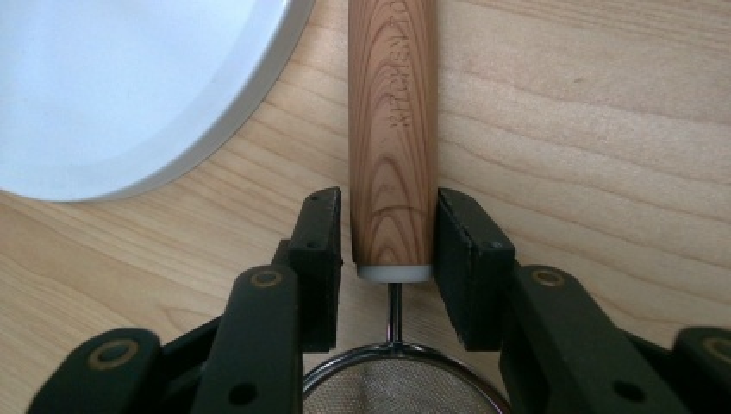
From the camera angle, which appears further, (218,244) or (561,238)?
(218,244)

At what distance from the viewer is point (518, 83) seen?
0.104 metres

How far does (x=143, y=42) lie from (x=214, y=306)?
9.4 centimetres

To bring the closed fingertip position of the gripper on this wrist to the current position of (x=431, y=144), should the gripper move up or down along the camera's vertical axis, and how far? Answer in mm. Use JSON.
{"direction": "up", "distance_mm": 22}

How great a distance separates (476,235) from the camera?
0.071m

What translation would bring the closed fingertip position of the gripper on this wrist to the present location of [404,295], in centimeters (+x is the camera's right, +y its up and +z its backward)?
(0.3, -2.1, -0.4)

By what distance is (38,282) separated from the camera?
158 millimetres

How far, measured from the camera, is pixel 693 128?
9.4 cm

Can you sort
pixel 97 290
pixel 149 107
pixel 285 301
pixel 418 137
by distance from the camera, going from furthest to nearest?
pixel 97 290 → pixel 149 107 → pixel 418 137 → pixel 285 301

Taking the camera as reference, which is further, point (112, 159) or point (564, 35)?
point (112, 159)

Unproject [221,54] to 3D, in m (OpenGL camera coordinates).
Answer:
(-0.044, 0.047, -0.116)

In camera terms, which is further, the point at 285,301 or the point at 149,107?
the point at 149,107

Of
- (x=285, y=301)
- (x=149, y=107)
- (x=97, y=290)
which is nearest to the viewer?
(x=285, y=301)

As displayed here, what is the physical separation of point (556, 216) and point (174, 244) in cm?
12.8

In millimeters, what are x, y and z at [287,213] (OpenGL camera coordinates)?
(-26, -2, -125)

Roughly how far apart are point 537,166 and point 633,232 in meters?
0.030

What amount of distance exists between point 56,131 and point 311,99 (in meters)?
0.098

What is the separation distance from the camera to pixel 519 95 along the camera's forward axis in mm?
104

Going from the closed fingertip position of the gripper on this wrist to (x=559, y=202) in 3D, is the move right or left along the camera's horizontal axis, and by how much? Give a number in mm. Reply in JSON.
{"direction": "right", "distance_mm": 45}

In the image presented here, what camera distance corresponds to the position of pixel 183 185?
135mm

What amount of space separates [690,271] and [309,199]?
0.326 feet

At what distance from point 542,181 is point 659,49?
43mm

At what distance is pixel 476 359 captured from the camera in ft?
0.331

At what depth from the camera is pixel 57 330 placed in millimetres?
157

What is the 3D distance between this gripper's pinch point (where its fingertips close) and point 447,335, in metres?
0.037

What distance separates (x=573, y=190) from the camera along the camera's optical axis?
102 mm

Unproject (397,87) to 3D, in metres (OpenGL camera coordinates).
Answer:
(0.008, 0.028, -0.089)
